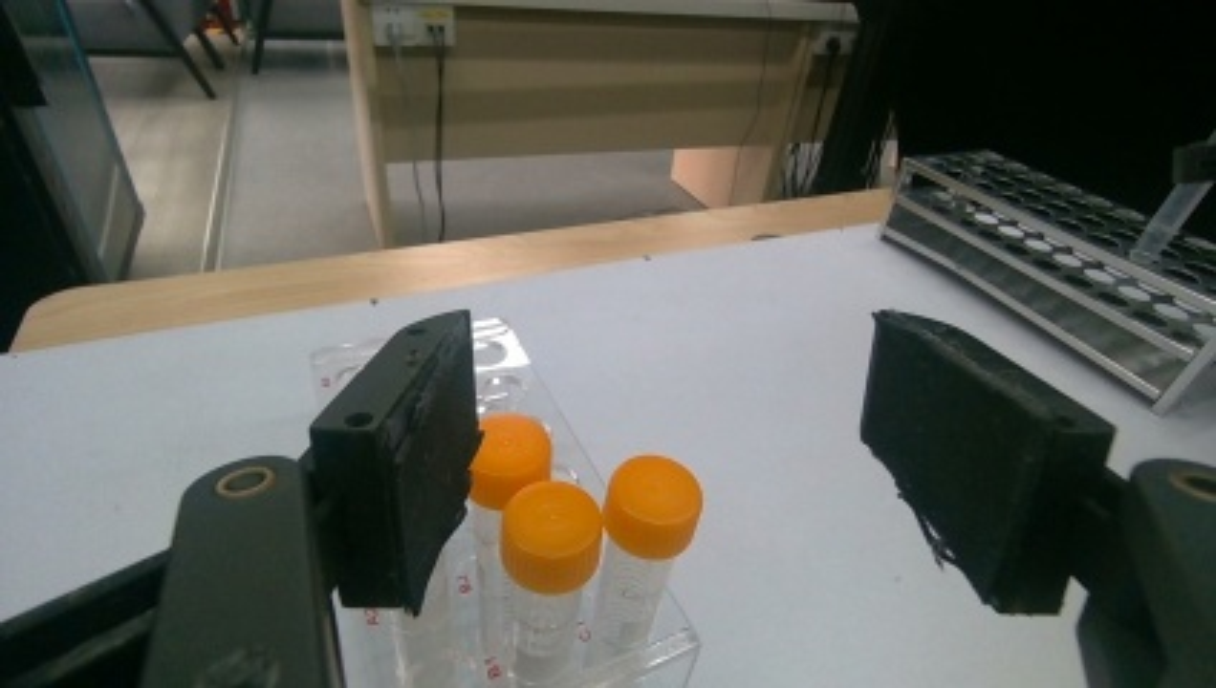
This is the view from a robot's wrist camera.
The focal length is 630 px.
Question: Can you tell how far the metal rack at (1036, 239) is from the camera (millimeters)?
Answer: 442 millimeters

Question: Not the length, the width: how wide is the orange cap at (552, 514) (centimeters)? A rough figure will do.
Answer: 2 centimeters

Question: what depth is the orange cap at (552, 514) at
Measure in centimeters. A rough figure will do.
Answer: 13 centimeters

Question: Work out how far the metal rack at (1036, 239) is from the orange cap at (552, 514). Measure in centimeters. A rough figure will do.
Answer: 46 centimeters

